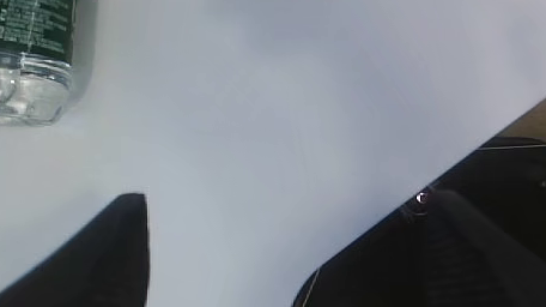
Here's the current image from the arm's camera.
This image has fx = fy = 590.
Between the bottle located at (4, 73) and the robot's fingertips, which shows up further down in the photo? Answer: The robot's fingertips are further down in the photo.
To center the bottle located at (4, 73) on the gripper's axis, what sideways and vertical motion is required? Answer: Move 5.0 inches to the left and 0.9 inches down.
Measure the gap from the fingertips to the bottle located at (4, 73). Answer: Looks like 7.9 inches.
